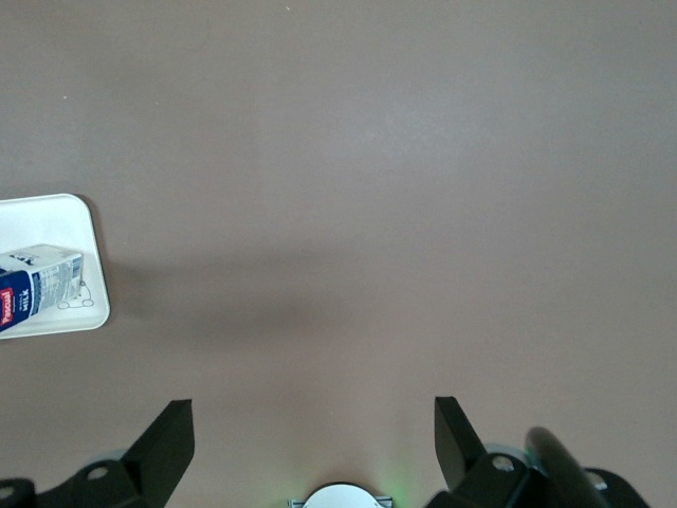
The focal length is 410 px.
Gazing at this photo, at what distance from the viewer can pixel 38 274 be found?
553 mm

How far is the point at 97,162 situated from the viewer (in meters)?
0.625

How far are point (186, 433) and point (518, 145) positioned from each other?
0.619 meters

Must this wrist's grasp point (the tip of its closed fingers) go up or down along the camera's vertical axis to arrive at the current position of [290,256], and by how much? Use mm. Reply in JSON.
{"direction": "up", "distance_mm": 58}

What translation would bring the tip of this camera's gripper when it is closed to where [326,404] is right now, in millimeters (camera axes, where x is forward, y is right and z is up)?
(533, -14, -194)

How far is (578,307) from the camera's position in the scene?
0.664m

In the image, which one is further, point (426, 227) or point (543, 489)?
point (426, 227)

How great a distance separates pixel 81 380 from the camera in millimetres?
690

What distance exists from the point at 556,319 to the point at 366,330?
0.313 metres

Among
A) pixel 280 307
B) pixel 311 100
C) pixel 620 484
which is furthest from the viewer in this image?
pixel 280 307

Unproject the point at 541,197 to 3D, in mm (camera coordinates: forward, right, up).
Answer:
(632, 311, 90)

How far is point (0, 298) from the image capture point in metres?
0.500

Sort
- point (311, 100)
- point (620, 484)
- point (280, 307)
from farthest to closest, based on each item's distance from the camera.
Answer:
point (280, 307), point (311, 100), point (620, 484)

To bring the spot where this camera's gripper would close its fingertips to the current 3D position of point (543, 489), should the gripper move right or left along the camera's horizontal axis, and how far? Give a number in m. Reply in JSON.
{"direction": "right", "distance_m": 0.063}

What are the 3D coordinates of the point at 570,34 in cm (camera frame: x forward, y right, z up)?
(58.9, 33.4, 32.2)

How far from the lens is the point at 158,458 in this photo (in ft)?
0.395

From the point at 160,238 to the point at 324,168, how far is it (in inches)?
11.09

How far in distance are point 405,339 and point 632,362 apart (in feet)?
1.262

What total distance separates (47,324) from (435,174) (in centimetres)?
67.3

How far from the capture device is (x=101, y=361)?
0.684 meters

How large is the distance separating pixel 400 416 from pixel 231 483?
1.071 feet

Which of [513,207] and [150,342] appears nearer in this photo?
[513,207]

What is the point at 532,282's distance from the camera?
65.6 cm

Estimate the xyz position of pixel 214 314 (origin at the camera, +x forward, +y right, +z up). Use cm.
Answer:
(66.8, -20.7, -9.7)

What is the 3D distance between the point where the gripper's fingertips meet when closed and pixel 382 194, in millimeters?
499

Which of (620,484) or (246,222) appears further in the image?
(246,222)

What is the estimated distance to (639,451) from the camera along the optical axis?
0.711 m
